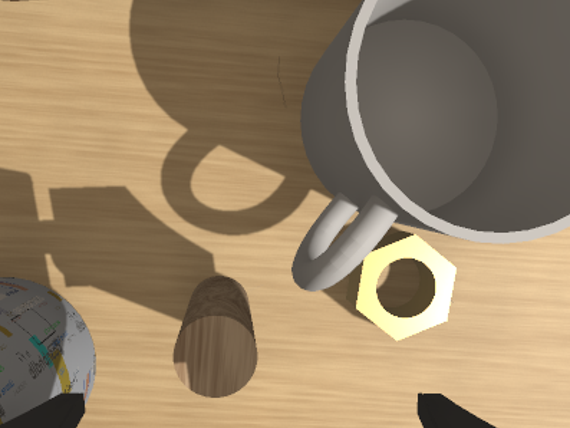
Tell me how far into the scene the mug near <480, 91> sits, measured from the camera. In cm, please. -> 25.3 cm.
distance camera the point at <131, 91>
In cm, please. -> 24.3 cm.
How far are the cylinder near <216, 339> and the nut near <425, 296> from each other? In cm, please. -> 10.9 cm.
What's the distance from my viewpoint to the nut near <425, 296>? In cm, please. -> 24.8 cm.
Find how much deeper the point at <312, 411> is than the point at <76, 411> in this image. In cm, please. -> 9.9 cm.
